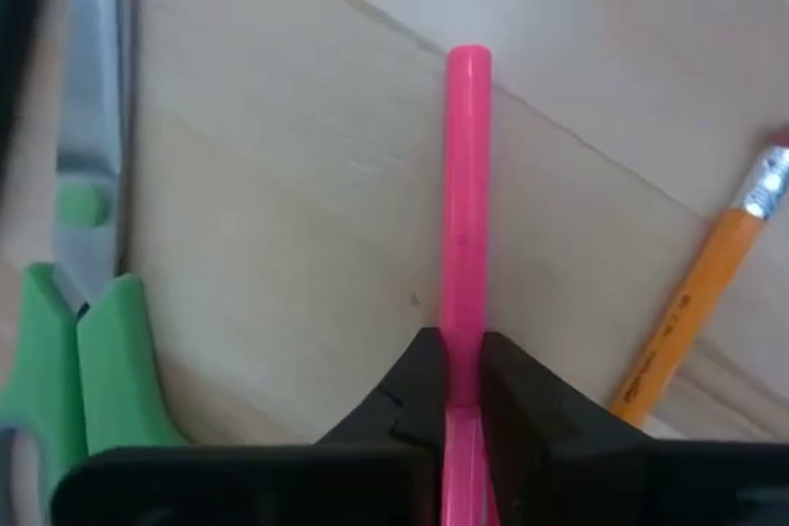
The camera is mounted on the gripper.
Q1. How far across, left or right, is the green scissors at (81,336) from the jaws?
A1. 8.1 centimetres left

Q2. How far is the pencil at (709,285) from where the picture was taken?
A2. 9.6 centimetres

Q3. State whether the pencil at (709,285) appears left or right of the gripper.
A3. Right

Q4. Camera-to-pink pen at (466,206) range?
A4. 9.7 centimetres

Q5. sideways and vertical correction to aim the gripper at the pink pen at (466,206)?
A5. 0.1 centimetres right / 3.3 centimetres up

